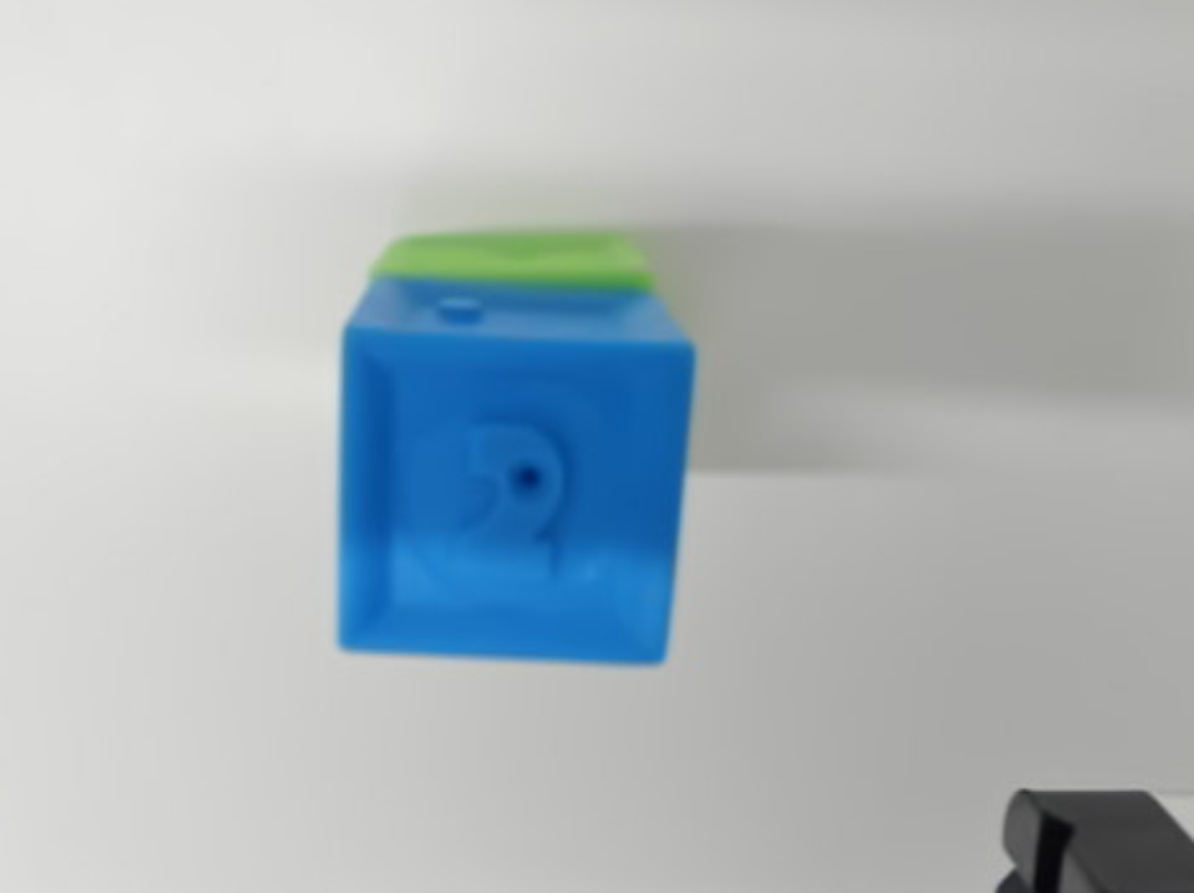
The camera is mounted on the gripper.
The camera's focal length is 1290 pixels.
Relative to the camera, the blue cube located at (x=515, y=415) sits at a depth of 199 millimeters.
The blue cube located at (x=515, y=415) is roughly 53 millimeters across.
